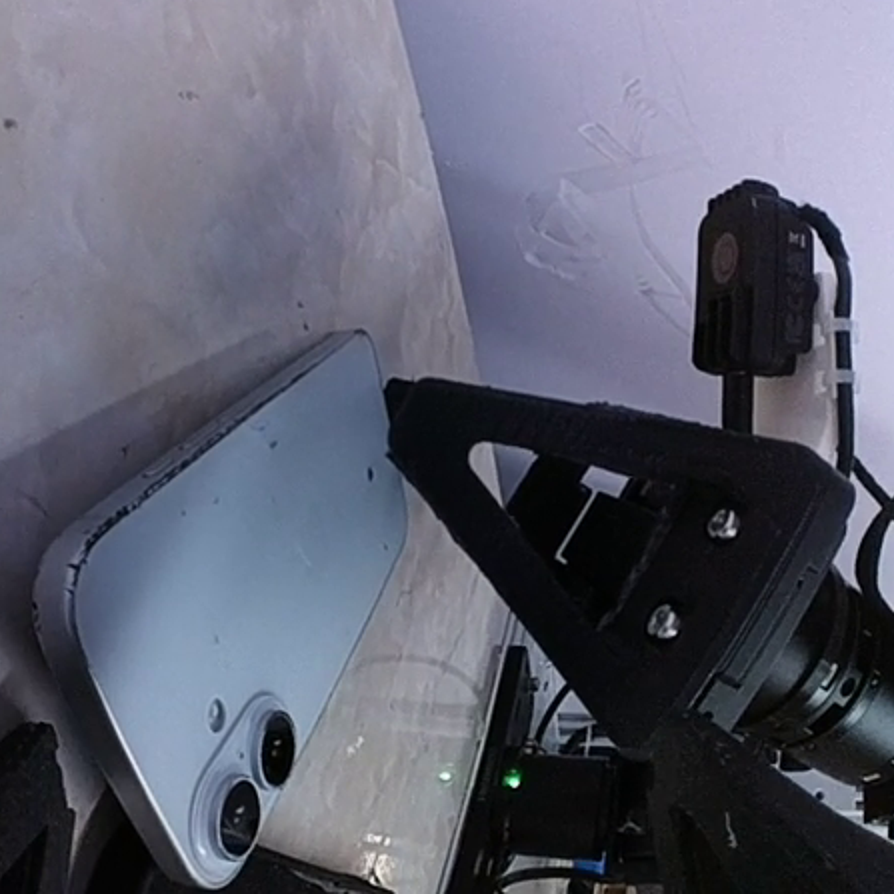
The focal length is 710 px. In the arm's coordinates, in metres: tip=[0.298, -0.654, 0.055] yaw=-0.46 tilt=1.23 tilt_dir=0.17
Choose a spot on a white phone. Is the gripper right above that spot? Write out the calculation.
White phone: at (207, 603)
Spot straight below the gripper: (199, 739)
Gap right in the picture ~ 0.007 m
Gap up in the picture ~ 0.022 m
Picture right, in the arm's axes = (cos(yaw), sin(yaw)) = (cos(-0.46), sin(-0.46)) = (0.896, -0.444)
Picture up, in the arm's axes = (-sin(yaw), cos(yaw)) = (0.444, 0.896)
Move = gap right * picture right + gap up * picture up = 0.007 * (0.896, -0.444) + 0.022 * (0.444, 0.896) = (0.016, 0.017) m
Goal = tip + move = (0.298, -0.654) + (0.016, 0.017) = (0.314, -0.637) m
Length of the move = sqrt(0.016**2 + 0.017**2) = 0.023 m
Lined up (within 0.02 m)? 0.023 >= 0.02, so no
